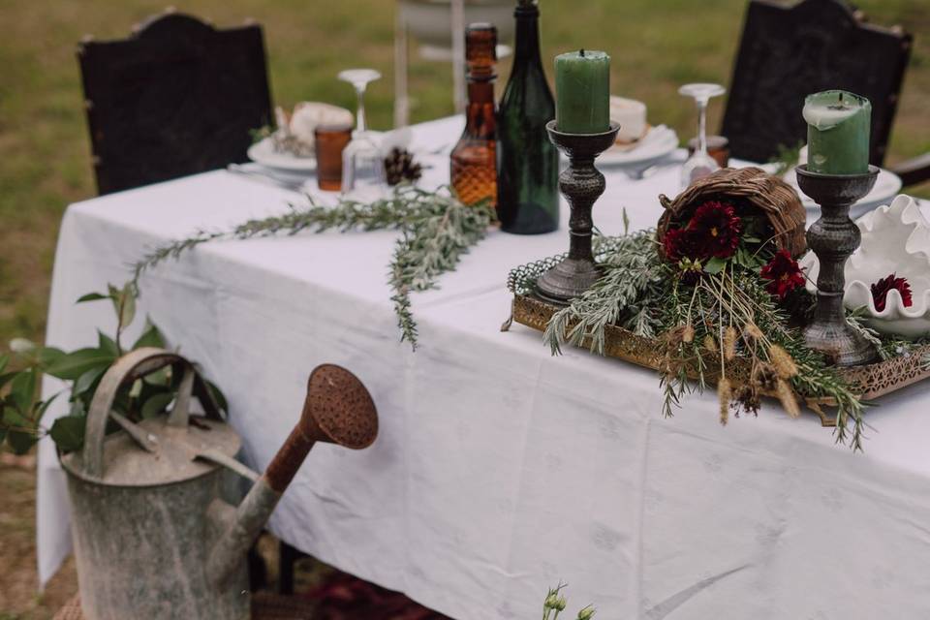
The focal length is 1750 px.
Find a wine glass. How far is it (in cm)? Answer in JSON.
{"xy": [362, 143], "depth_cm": 249.4}
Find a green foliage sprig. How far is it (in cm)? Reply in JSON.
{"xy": [397, 211], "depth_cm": 238.2}
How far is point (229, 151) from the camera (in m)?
3.304
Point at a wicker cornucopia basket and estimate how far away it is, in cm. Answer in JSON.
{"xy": [746, 195], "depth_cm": 184.1}
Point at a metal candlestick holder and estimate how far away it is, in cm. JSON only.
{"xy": [832, 262], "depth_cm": 177.1}
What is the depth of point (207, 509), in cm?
229.8
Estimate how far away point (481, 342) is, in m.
2.014
